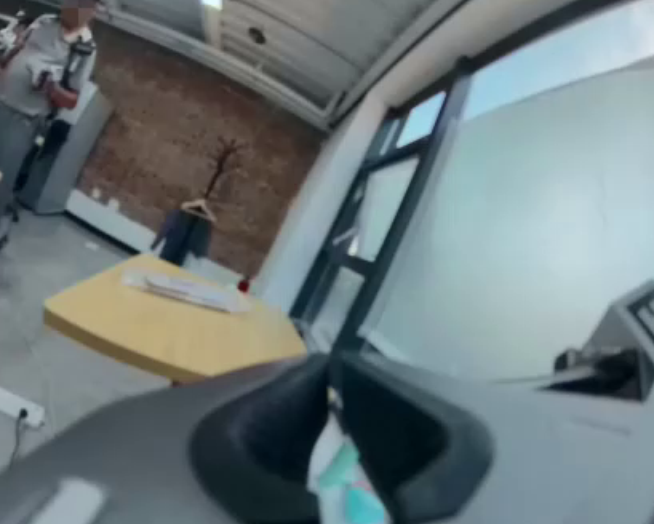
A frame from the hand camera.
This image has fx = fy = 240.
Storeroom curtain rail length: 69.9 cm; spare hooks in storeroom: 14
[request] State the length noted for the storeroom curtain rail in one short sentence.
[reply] The storeroom curtain rail is noted as 69.9 cm long.
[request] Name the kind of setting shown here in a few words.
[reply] An indoor office or workshop space
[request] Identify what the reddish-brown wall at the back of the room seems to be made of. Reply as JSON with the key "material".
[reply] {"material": "brick"}
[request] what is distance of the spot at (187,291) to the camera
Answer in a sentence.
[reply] In this image, the depth of the spot at (187,291) is roughly 66 centimeters.
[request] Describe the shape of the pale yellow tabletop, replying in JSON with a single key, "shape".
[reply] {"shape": "roughly rectangular with rounded corners"}
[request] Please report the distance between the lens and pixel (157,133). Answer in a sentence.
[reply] From the lens, pixel (157,133) is about 238 centimeters away.
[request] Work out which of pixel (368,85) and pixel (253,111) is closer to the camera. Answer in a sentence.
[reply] Depth-wise, of pixel (368,85) and pixel (253,111), the nearer is pixel (368,85).
